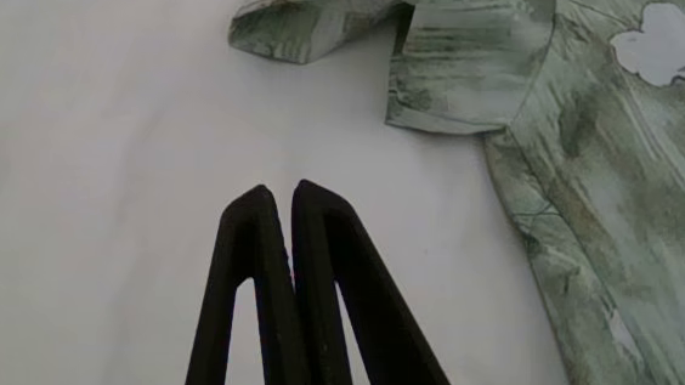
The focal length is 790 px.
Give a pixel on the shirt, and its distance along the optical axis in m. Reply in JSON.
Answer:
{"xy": [651, 117], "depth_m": 0.314}

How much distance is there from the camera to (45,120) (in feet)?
1.04

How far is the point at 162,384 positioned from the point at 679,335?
167mm

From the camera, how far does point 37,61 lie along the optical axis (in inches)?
13.06

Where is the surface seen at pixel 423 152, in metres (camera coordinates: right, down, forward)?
(0.030, -0.015, 0.316)

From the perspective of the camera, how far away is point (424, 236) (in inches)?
11.49

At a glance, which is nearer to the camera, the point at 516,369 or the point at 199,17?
the point at 516,369

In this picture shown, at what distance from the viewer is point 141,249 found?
285 mm

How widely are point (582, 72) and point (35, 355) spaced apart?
0.752 ft

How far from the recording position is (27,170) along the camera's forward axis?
0.30m

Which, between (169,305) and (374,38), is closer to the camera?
(169,305)

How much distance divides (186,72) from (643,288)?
192mm

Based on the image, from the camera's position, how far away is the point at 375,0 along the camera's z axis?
32.8cm

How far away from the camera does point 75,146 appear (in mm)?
310

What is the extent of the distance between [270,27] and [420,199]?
0.337 ft

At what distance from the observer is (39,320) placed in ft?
0.88

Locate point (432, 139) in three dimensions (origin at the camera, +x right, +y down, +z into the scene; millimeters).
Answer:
(34, -21, 322)
